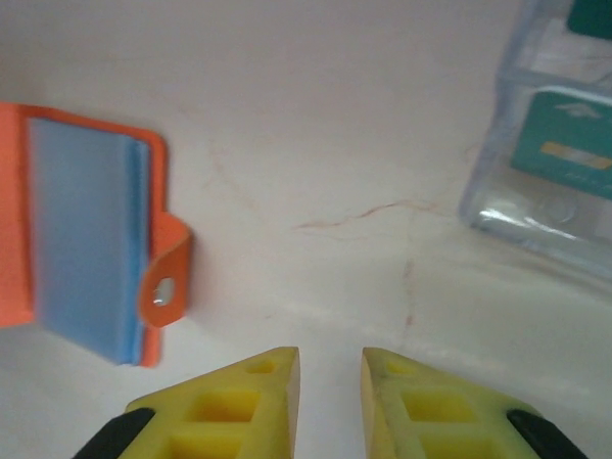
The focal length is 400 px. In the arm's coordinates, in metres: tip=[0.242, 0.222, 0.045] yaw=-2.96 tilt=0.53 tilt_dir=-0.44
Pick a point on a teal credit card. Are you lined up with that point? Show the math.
Teal credit card: at (611, 7)
Spot straight below the gripper: (376, 317)
Error right in the image ≈ 0.052 m
Error up in the image ≈ 0.079 m
Image right, in the arm's axes = (cos(yaw), sin(yaw)) = (cos(-2.96), sin(-2.96)) = (-0.984, -0.181)
Image up, in the arm's axes = (-sin(yaw), cos(yaw)) = (0.181, -0.984)
Move = error right × image right + error up × image up = 0.052 × (-0.984, -0.181) + 0.079 × (0.181, -0.984) = (-0.037, -0.087) m
Target = tip + move = (0.242, 0.222) + (-0.037, -0.087) = (0.205, 0.135) m
Length of the move = √((-0.037)² + (-0.087)²) = 0.095 m
Lined up (within 0.02 m)? 0.095 ≥ 0.02, so no
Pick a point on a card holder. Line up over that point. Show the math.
Card holder: at (96, 254)
Spot straight below the gripper: (376, 317)
Error right in the image ≈ -0.115 m
Error up in the image ≈ 0.009 m
Image right, in the arm's axes = (cos(yaw), sin(yaw)) = (cos(-2.96), sin(-2.96)) = (-0.984, -0.181)
Image up, in the arm's axes = (-sin(yaw), cos(yaw)) = (0.181, -0.984)
Move = error right × image right + error up × image up = -0.115 × (-0.984, -0.181) + 0.009 × (0.181, -0.984) = (0.115, 0.012) m
Target = tip + move = (0.242, 0.222) + (0.115, 0.012) = (0.357, 0.234) m
Length of the move = √(0.115² + 0.012²) = 0.116 m
Already lined up (within 0.02 m)? 0.116 ≥ 0.02, so no
